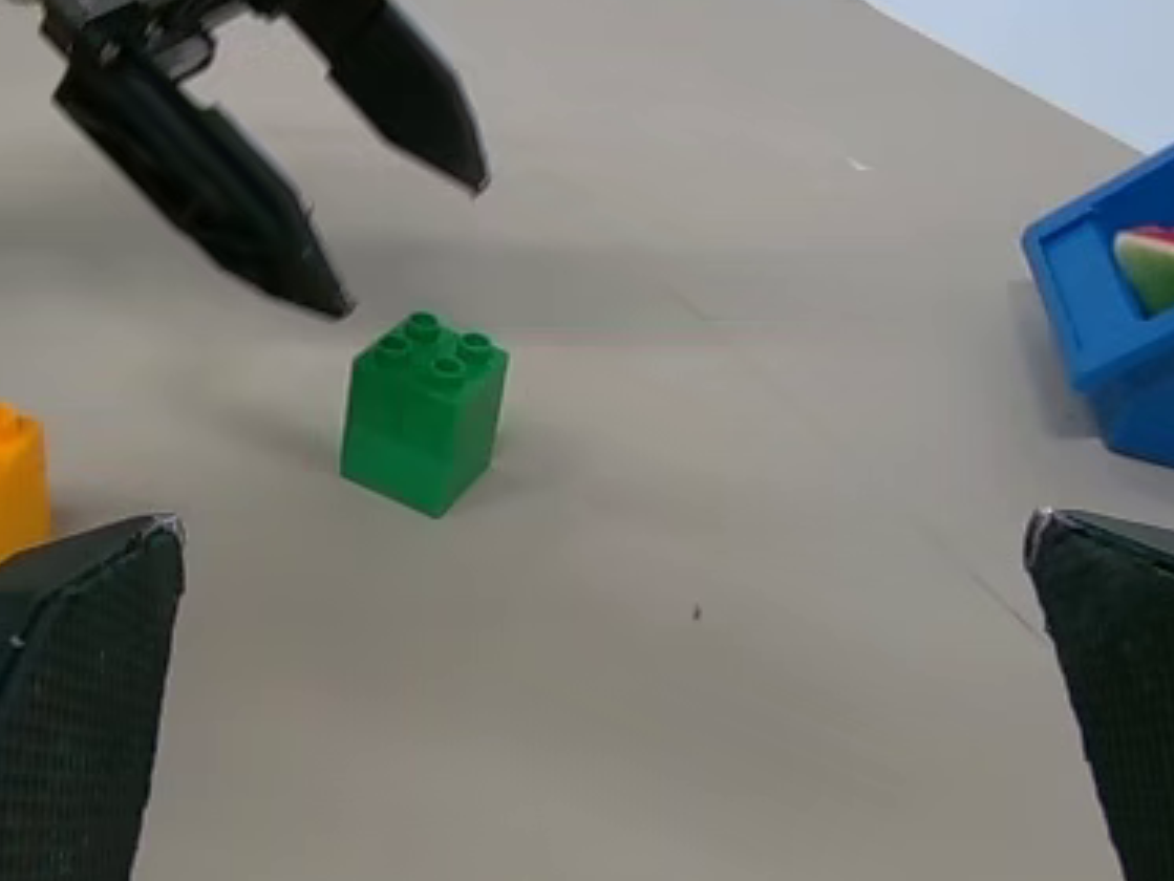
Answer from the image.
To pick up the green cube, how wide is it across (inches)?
Somewhere near 1.5 inches.
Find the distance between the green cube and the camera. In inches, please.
Roughly 11.6 inches from the viewpoint.
